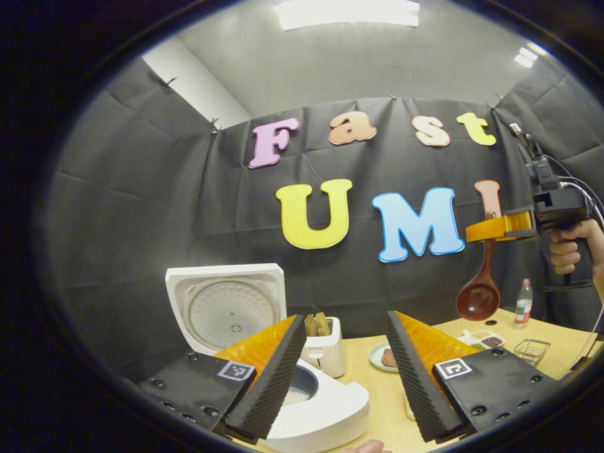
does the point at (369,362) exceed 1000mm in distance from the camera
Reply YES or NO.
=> NO
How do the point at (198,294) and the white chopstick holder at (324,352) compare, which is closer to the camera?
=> The nearer one is the point at (198,294).
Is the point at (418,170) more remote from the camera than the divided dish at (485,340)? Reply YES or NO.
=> YES
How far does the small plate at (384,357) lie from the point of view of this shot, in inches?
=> Its depth is about 20.1in.
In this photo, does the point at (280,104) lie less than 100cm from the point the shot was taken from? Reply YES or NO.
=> NO
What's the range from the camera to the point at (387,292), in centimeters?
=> I'd say 73.8cm.
